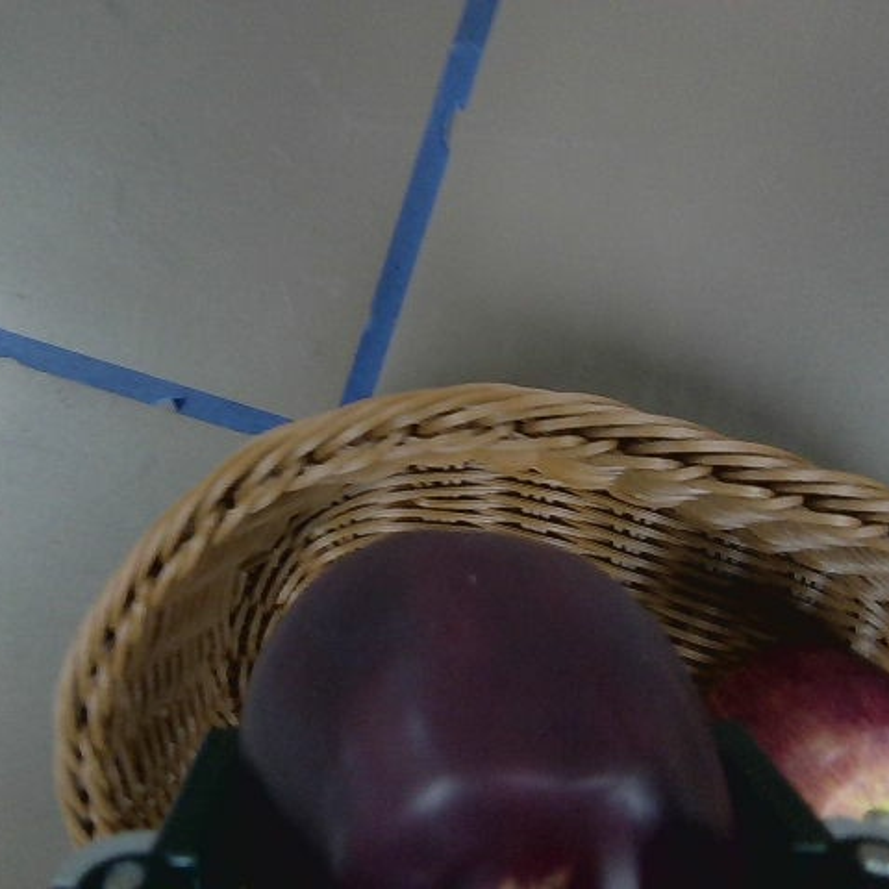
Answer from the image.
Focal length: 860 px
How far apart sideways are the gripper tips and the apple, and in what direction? 118 mm right
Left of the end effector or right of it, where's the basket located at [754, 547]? Right
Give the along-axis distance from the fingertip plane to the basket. Roughly 132 mm
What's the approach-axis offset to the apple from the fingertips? Roughly 79 mm
